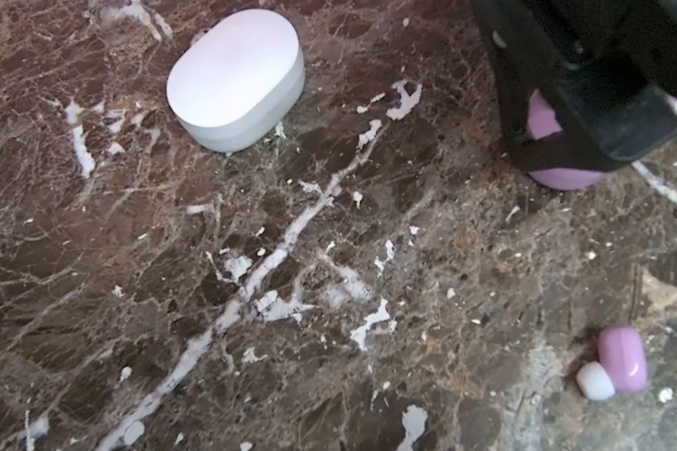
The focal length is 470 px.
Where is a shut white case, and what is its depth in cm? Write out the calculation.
Pixel: (236, 76)
Edge pixels: (186, 129), (294, 28)
Size in pixels = √((294 - 186)² + (129 - 28)²) = 148 px
True size ≈ 5.9 cm
Depth = focal length × true size / size in pixels = 470 × 5.9 / 148 = 18.7 cm
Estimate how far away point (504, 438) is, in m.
0.165
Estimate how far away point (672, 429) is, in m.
0.164
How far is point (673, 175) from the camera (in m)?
0.194
